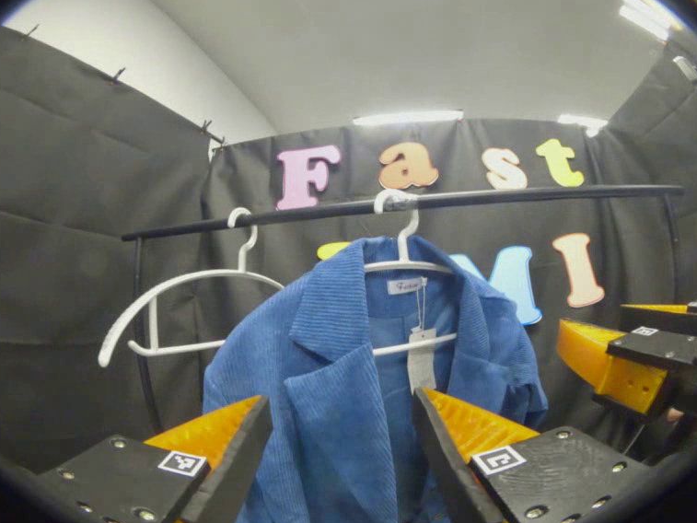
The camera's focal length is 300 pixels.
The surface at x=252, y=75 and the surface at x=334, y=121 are 1069 mm apart.
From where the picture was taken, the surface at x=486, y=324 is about 335 mm away.
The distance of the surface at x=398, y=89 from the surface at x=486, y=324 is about 2722 mm.
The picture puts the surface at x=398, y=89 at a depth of 2273 mm.
